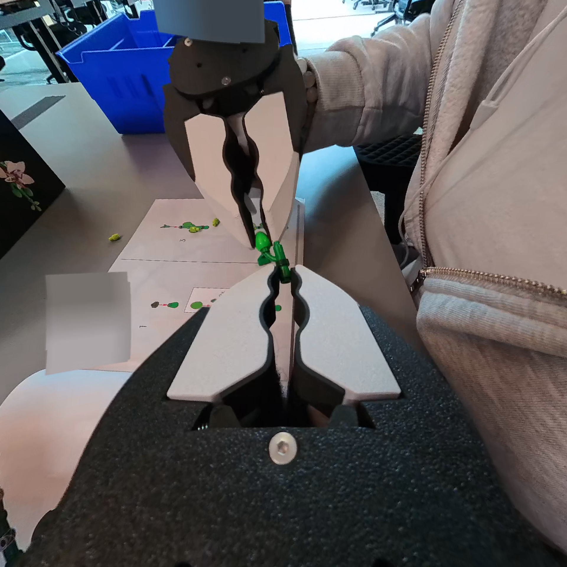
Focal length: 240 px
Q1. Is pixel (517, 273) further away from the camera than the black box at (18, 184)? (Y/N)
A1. N

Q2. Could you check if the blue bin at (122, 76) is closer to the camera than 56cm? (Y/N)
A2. Y

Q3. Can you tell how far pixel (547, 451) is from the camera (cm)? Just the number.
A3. 9.7

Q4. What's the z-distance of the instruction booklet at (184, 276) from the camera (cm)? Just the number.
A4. 21.1

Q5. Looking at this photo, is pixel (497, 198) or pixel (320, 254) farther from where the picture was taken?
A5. pixel (320, 254)

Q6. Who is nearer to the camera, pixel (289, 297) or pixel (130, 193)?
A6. pixel (289, 297)

